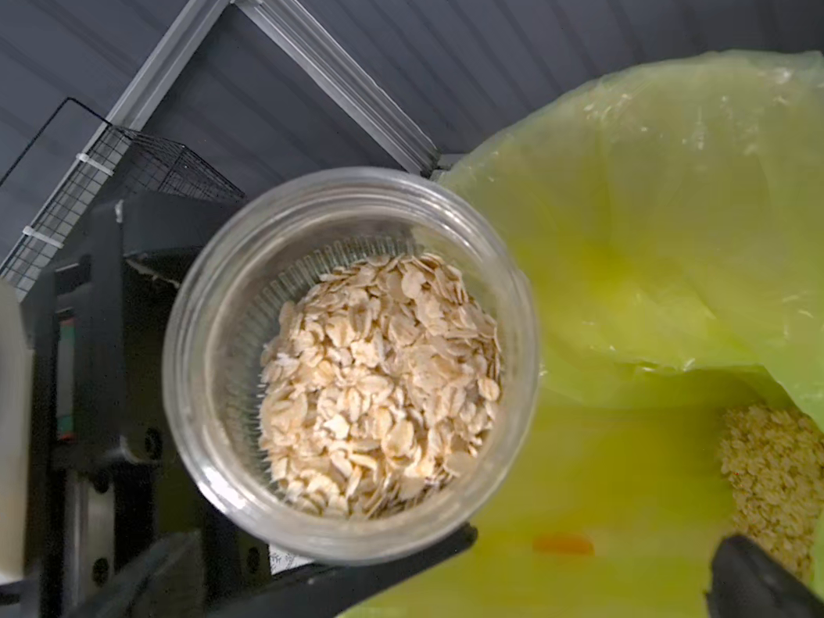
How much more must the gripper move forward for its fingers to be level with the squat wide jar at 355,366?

42 mm

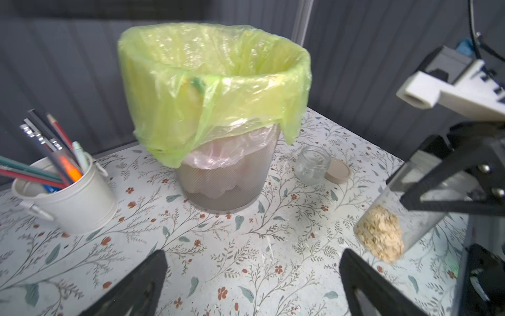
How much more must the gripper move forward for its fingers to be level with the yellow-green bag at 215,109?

125 mm

